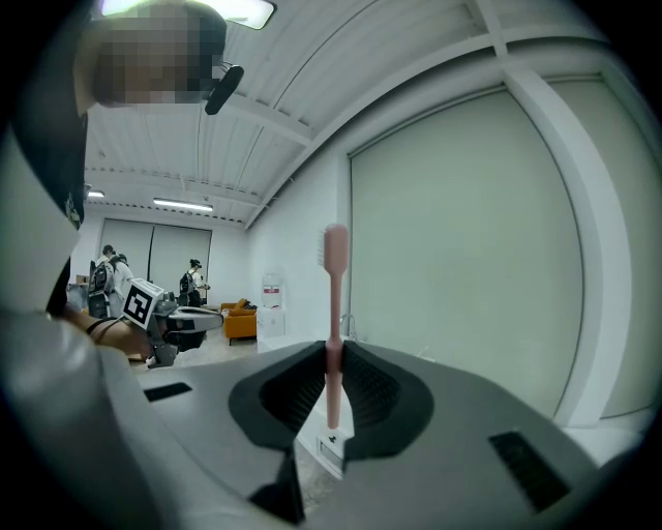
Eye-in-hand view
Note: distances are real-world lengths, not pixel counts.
Q: Distance, pixel <274, 165> to pixel <242, 205>?
A: About 160 cm.
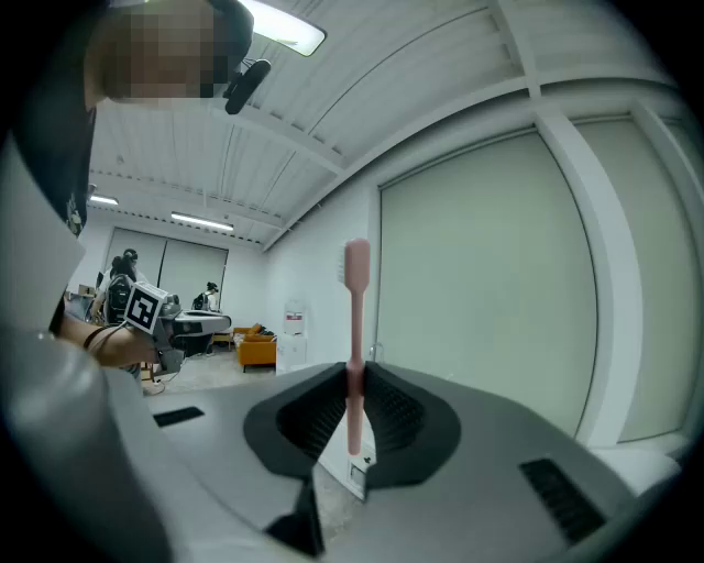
Q: Distance, the pink toothbrush at <355, 319> to pixel <260, 166>?
A: About 241 cm.
